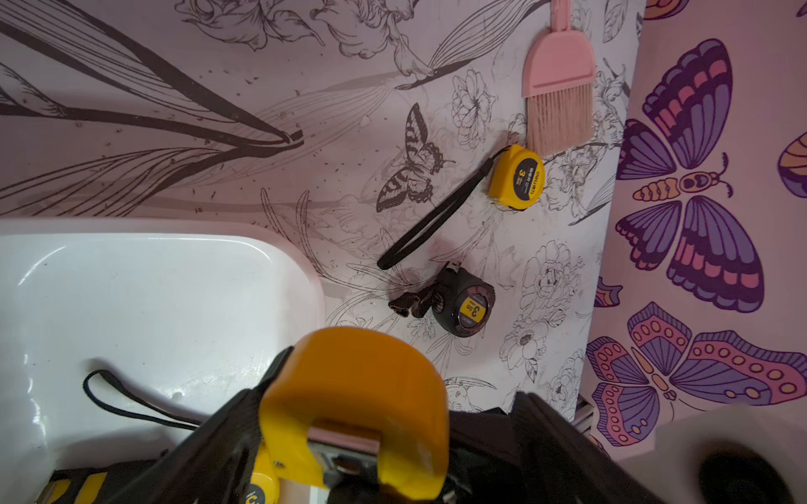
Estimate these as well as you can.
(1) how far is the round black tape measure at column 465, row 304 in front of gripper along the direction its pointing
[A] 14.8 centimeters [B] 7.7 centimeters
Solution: [A]
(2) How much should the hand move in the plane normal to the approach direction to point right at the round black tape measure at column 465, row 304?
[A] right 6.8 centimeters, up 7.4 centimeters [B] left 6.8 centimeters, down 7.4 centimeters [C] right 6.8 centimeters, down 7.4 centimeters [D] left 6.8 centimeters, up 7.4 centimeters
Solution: [C]
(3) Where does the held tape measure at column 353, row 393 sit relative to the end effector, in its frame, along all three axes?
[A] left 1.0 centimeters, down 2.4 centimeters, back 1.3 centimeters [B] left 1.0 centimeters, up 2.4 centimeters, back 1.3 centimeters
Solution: [B]
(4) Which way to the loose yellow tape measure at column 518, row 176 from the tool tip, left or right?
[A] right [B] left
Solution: [A]
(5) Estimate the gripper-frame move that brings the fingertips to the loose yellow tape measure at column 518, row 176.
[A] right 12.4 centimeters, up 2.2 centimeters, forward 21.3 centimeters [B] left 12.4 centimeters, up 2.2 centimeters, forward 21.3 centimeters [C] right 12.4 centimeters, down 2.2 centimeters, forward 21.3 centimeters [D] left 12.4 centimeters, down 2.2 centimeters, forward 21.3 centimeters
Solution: [A]
